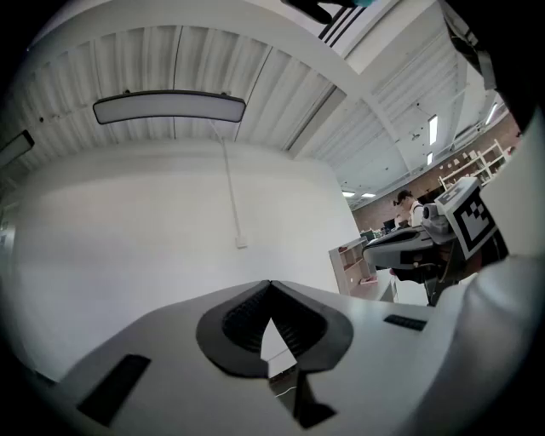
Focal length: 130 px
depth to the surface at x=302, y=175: 5.7 feet
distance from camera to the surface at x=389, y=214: 13.9 feet
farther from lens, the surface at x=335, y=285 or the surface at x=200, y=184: the surface at x=335, y=285
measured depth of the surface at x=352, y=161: 8.0 feet
